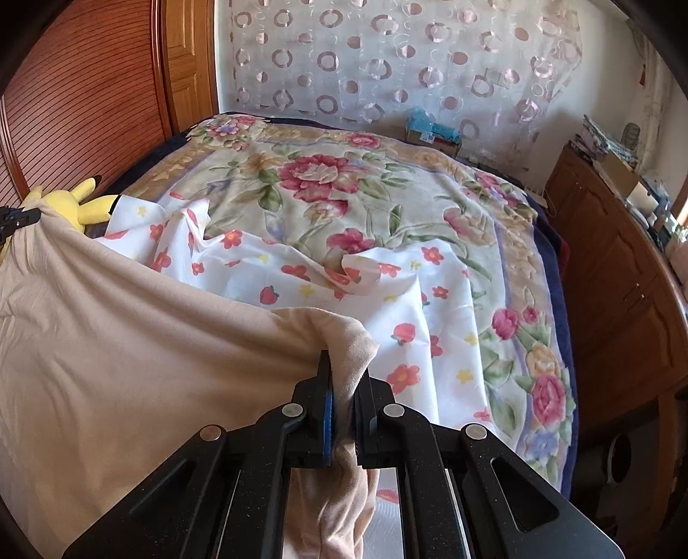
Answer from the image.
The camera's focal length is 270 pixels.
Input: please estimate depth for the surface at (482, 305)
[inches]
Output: 21.9 inches
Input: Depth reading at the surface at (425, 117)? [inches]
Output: 50.1 inches
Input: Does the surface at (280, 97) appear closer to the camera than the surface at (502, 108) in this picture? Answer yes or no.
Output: No
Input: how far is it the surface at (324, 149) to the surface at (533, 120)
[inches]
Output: 52.3 inches
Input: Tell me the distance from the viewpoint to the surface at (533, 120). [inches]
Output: 40.7 inches
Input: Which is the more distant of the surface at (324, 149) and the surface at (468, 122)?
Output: The surface at (468, 122)
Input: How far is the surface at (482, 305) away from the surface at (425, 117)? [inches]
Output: 51.2 inches
